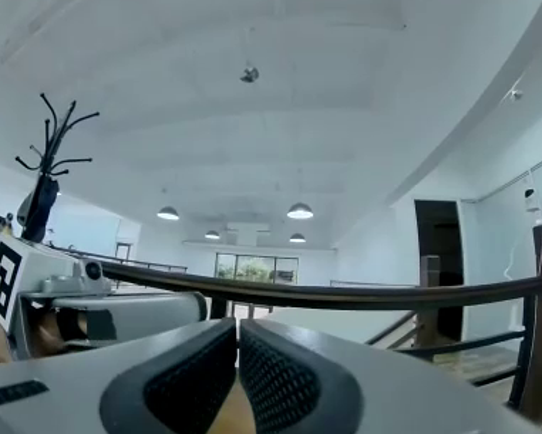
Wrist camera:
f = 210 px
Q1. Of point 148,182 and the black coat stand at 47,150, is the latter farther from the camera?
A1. no

